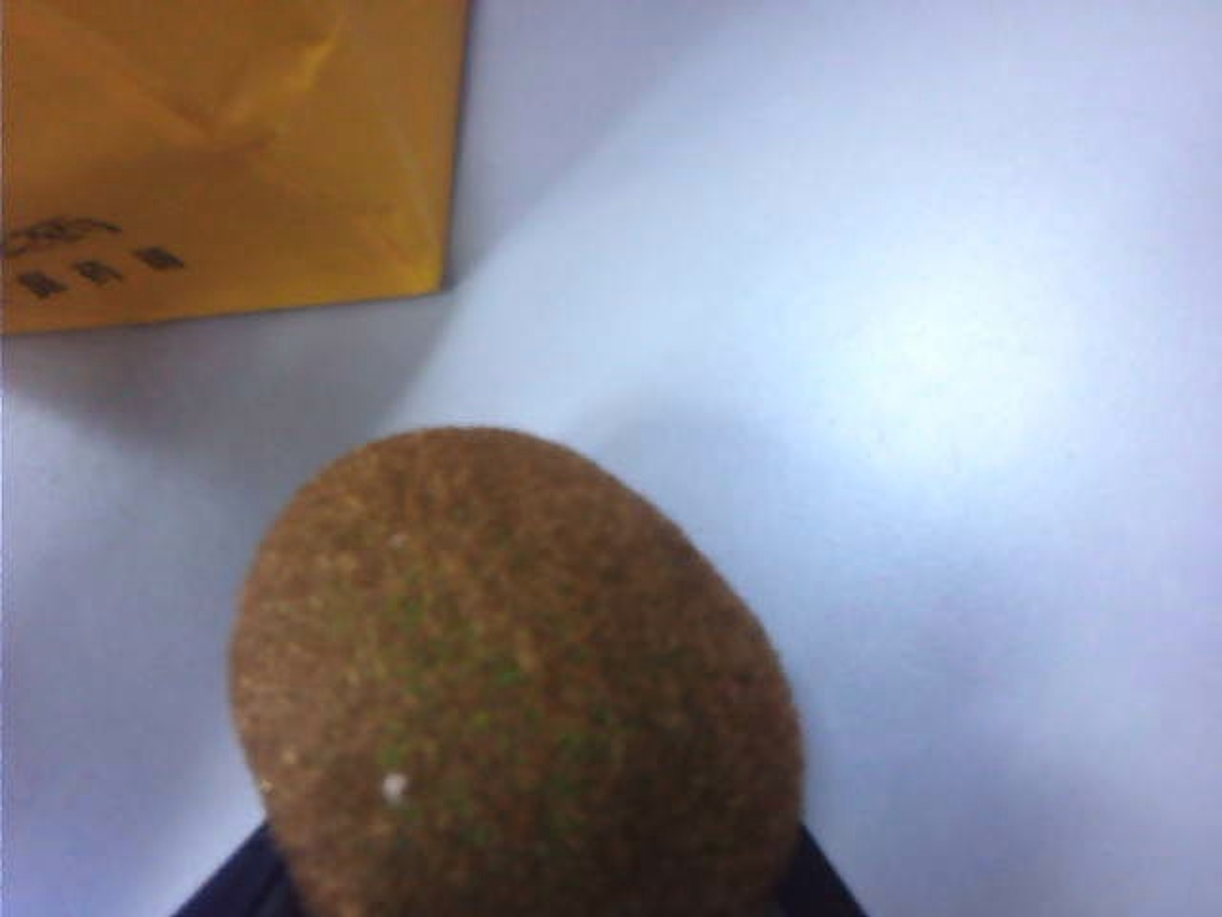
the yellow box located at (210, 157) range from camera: 109 millimetres
